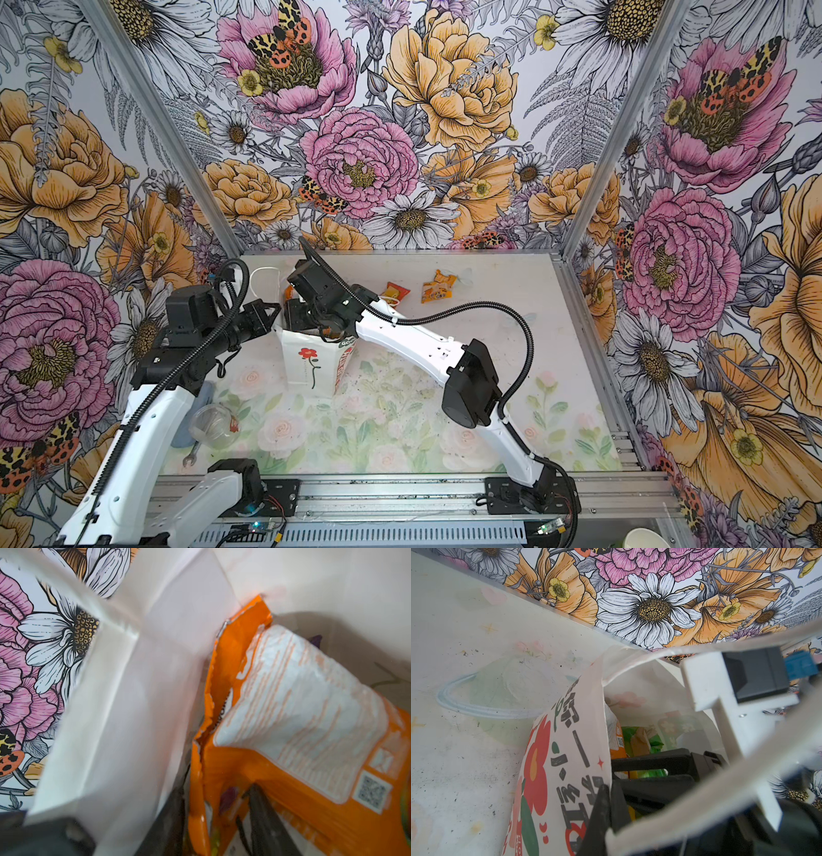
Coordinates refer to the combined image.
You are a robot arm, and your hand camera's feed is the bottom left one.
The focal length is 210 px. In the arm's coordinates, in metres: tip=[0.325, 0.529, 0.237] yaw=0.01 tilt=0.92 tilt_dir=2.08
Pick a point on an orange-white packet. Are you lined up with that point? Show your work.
Orange-white packet: pixel (295, 708)
Where the gripper would land if lowered vertically: (213, 800)
Offset right in the image ≈ 0.040 m
Offset up in the image ≈ 0.034 m
Image right, in the arm's axes = (cos(yaw), sin(yaw)) = (cos(0.01), sin(0.01)) = (1.000, 0.010)
Image up, in the arm's axes = (-sin(yaw), cos(yaw)) = (-0.010, 1.000)
Move = offset right × image right + offset up × image up = 0.040 × (1.000, 0.010) + 0.034 × (-0.010, 1.000) = (0.040, 0.034) m
Goal = tip + move = (0.325, 0.529) + (0.040, 0.034) = (0.365, 0.563) m
Length of the move = √(0.040² + 0.034²) = 0.052 m
Lined up (within 0.02 m)? 0.052 ≥ 0.02, so no
